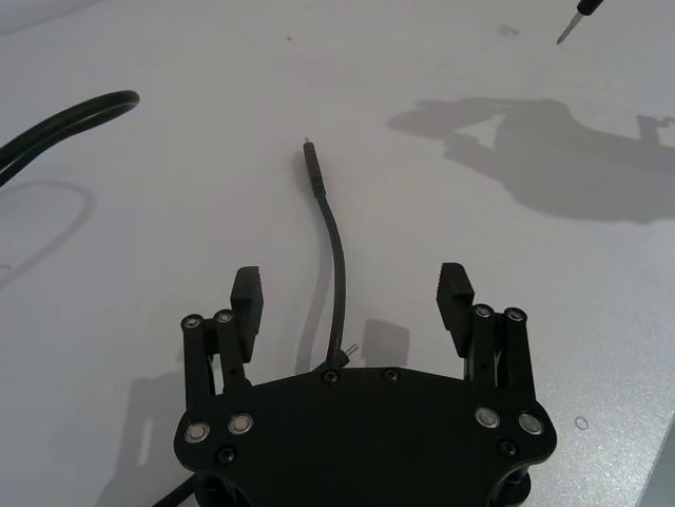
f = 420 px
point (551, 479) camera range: 7 inches
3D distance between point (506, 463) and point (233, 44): 15 inches
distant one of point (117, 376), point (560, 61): point (560, 61)
